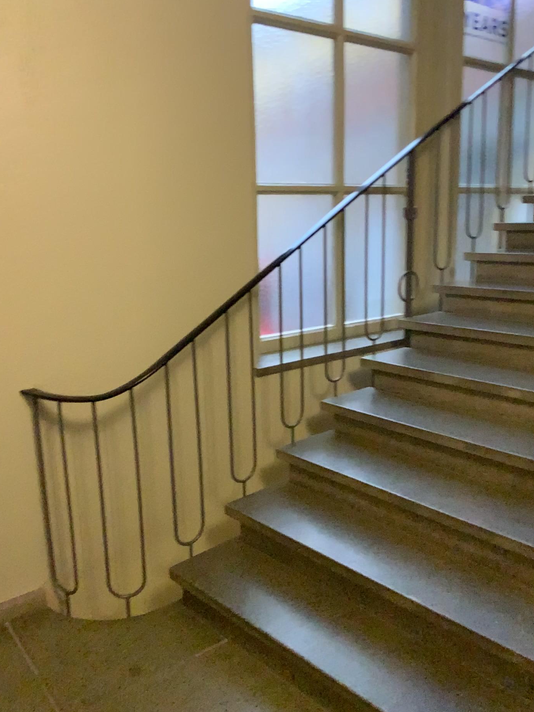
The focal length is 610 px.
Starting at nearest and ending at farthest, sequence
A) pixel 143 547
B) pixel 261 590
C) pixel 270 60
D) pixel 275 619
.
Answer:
pixel 275 619 < pixel 261 590 < pixel 143 547 < pixel 270 60

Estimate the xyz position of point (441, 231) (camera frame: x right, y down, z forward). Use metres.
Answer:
(1.14, -0.82, 4.01)

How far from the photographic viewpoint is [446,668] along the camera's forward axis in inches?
74.7

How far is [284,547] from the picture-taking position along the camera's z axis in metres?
2.46

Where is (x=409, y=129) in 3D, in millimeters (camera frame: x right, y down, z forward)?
(891, -1415, 3810)

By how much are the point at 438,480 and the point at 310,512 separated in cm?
54

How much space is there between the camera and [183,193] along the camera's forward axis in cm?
268

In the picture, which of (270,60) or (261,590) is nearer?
(261,590)

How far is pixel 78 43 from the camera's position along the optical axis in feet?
7.54

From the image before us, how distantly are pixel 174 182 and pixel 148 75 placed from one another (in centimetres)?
44

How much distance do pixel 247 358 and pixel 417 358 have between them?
2.93ft

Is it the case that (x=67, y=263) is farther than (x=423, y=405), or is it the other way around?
(x=423, y=405)

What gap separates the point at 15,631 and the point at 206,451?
1072 mm

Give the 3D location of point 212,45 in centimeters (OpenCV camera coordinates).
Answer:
(-24, -135, 265)

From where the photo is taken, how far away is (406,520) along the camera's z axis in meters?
2.38

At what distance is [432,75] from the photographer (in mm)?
3762

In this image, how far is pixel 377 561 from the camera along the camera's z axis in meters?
2.20

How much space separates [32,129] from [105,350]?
891 mm

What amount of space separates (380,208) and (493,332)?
0.87 meters

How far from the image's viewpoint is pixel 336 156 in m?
3.47

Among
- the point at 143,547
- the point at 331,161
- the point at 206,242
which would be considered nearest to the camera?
the point at 143,547

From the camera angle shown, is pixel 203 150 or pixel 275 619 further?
pixel 203 150

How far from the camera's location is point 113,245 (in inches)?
99.0
